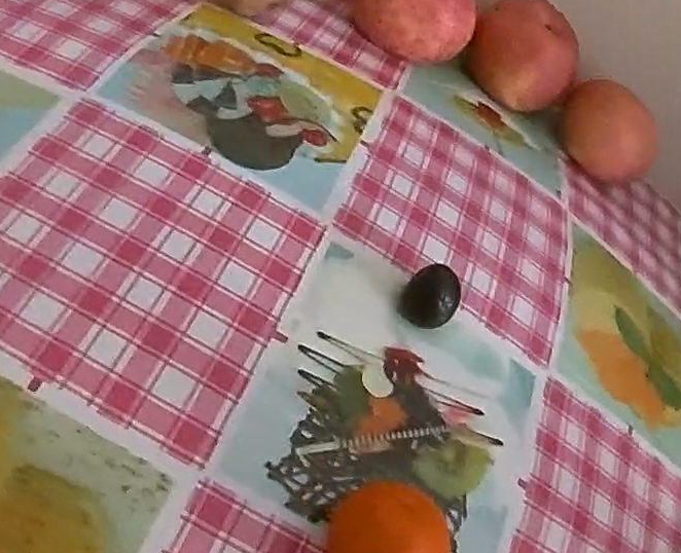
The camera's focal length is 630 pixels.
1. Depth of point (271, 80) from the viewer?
31.4 cm
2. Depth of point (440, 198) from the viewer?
31.7 cm
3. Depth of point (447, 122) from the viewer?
36.5 cm
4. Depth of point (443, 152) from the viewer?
34.2 cm
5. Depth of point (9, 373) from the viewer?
18.0 cm
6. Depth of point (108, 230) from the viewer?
22.7 cm
